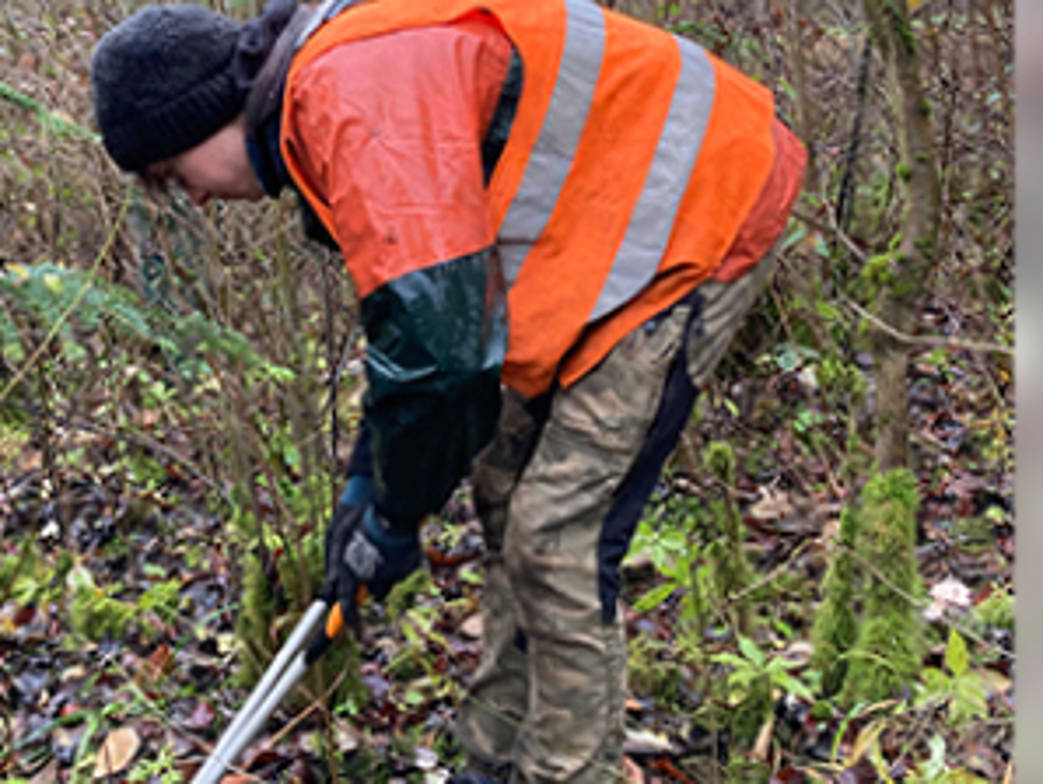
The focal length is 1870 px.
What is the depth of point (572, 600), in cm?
229.7
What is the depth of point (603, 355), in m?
2.24
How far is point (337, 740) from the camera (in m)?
2.63
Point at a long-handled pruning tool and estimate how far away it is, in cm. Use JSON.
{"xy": [260, 708], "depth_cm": 240.7}
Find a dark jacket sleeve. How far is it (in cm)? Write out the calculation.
Position in the image: (414, 243)
Endpoints: (397, 33), (432, 512)
Apparent size = sqrt((432 - 397)**2 + (512 - 33)**2) = 480 px
True size ~ 52.0 cm
Depth = focal length * true size / apparent size = 1870 * 52.0 / 480 = 202.6 cm
